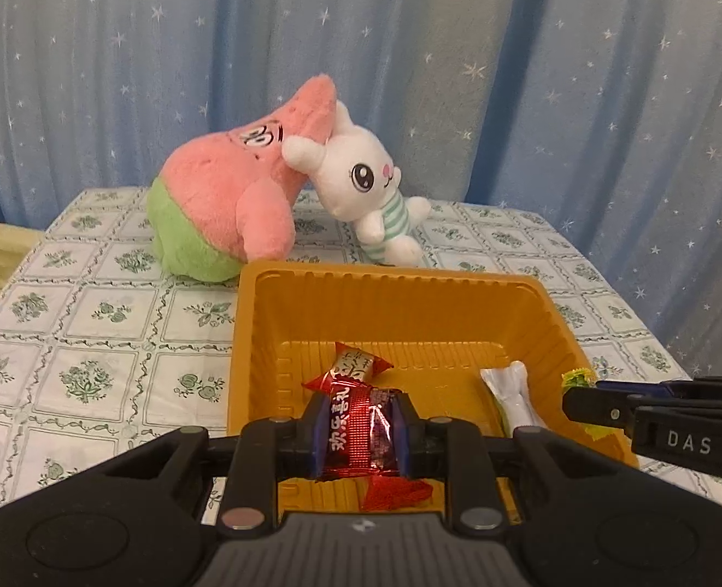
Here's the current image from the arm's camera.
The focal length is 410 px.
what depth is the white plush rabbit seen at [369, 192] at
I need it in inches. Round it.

16

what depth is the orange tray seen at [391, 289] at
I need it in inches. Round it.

13

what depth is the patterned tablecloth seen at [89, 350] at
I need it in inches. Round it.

12

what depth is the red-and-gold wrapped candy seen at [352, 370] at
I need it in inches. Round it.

12

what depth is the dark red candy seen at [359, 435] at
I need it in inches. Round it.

5

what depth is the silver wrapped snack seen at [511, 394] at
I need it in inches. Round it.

12

